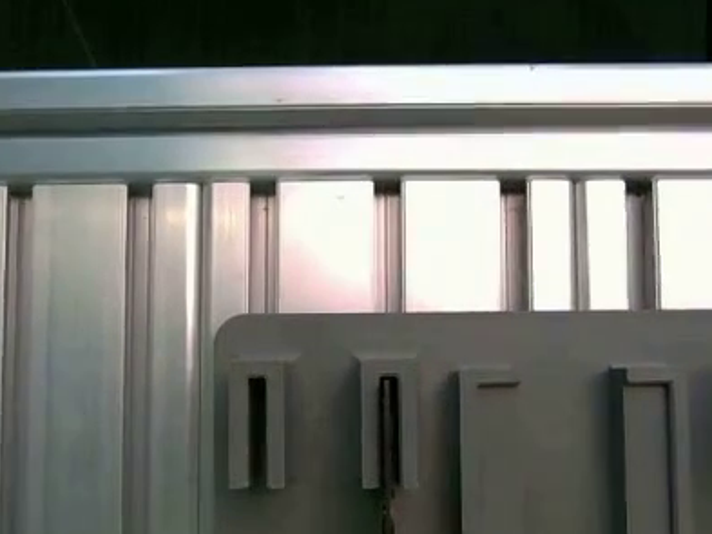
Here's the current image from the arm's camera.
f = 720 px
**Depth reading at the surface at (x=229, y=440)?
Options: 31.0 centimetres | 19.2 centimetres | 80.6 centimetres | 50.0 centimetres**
19.2 centimetres

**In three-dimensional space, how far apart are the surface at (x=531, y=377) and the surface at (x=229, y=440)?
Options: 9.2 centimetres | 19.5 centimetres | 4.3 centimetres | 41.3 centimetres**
9.2 centimetres

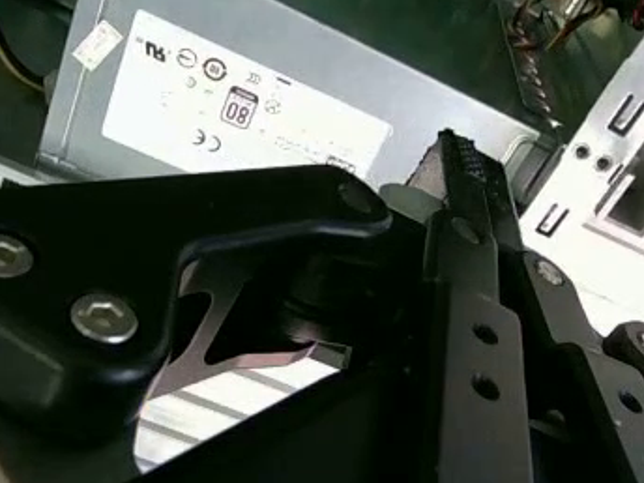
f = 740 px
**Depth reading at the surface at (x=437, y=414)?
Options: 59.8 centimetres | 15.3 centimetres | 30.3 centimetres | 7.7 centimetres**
7.7 centimetres

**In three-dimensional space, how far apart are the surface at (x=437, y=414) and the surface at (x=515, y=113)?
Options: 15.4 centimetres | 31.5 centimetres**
15.4 centimetres

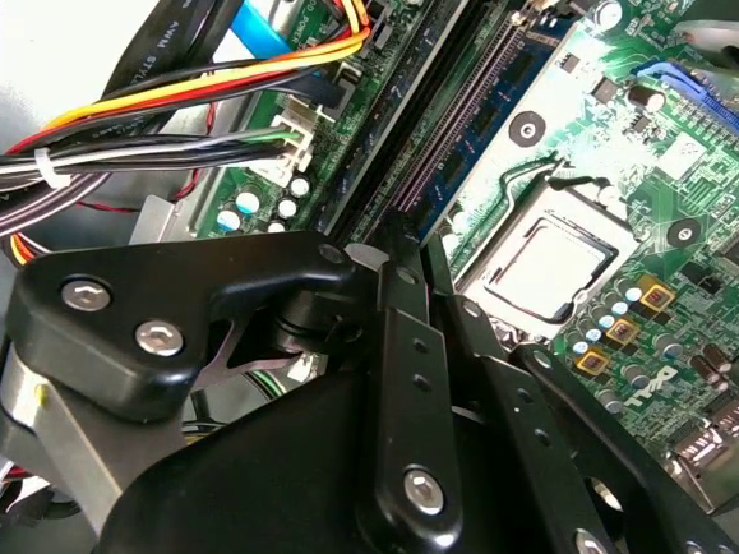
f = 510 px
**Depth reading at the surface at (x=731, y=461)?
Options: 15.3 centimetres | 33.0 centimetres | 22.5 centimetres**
22.5 centimetres

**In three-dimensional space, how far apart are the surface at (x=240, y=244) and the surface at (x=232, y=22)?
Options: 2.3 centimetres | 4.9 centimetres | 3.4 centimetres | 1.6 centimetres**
4.9 centimetres

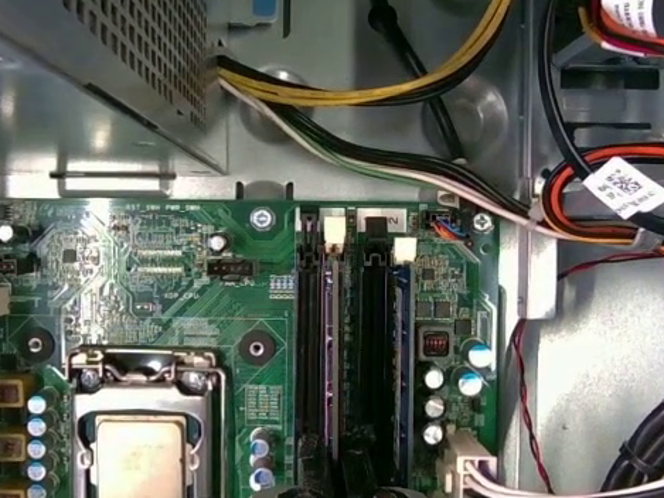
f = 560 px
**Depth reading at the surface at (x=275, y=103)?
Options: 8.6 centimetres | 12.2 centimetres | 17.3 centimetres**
17.3 centimetres

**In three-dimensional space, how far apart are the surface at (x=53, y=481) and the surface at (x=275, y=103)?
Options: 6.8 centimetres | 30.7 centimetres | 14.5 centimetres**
14.5 centimetres

